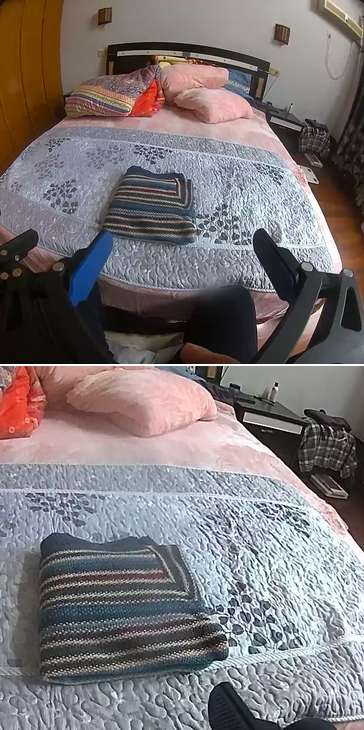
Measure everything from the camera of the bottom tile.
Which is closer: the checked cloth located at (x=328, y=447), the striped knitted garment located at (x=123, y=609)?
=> The striped knitted garment
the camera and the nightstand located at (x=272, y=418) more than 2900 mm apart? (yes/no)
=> No
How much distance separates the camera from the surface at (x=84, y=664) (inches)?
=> Approx. 16.2 in
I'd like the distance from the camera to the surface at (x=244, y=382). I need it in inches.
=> Approx. 83.8 in
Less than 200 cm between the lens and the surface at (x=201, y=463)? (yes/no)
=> Yes
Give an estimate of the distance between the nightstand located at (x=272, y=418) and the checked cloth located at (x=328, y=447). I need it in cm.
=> Approx. 62.5 cm
